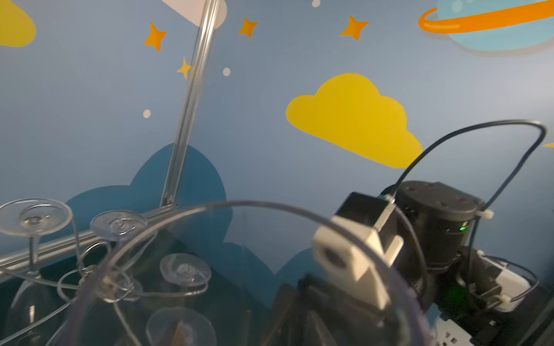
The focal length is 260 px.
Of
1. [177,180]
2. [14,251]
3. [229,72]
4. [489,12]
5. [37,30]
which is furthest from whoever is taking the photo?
[177,180]

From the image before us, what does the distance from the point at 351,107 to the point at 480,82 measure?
0.862ft

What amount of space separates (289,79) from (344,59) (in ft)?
0.493

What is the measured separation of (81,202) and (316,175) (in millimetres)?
650

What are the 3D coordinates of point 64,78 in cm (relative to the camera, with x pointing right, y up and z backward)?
(-44.4, 18.4, -48.3)

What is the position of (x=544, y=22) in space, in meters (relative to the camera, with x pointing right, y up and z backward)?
(0.524, 0.282, -0.607)

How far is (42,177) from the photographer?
0.509 meters

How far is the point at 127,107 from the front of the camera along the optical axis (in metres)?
0.650

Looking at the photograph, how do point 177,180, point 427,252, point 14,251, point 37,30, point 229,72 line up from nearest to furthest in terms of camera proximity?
point 427,252 → point 37,30 → point 14,251 → point 229,72 → point 177,180

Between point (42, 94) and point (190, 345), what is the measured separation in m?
0.523

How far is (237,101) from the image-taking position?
0.820 m

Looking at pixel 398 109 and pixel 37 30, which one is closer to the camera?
pixel 37 30

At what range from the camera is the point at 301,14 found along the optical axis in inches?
28.92

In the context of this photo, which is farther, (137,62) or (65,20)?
(137,62)

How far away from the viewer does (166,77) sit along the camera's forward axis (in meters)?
0.738

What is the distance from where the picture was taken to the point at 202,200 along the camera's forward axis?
0.901 meters

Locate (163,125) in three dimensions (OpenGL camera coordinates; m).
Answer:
(-0.373, 0.141, -0.800)

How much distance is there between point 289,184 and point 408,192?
554 millimetres

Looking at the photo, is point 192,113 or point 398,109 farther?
point 192,113

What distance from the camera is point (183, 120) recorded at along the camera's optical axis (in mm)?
864

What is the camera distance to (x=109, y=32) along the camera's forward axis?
21.18 inches

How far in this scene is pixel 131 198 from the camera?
782mm

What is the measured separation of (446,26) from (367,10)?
0.569 feet
